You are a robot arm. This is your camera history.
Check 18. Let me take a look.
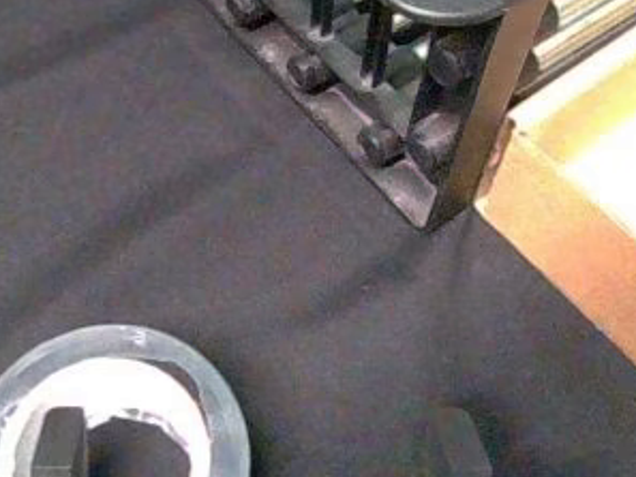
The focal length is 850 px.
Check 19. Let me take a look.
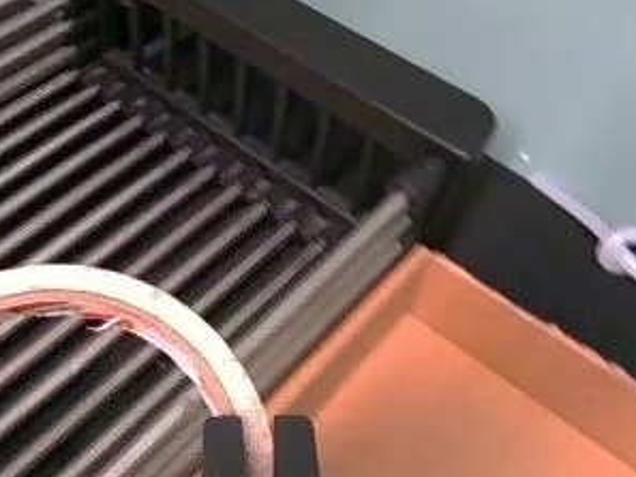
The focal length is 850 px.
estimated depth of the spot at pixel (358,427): 327mm
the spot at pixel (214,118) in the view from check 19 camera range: 397mm
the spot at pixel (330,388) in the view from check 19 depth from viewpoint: 323mm
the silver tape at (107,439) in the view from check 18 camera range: 194mm
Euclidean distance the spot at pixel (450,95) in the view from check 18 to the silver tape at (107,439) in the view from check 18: 111mm
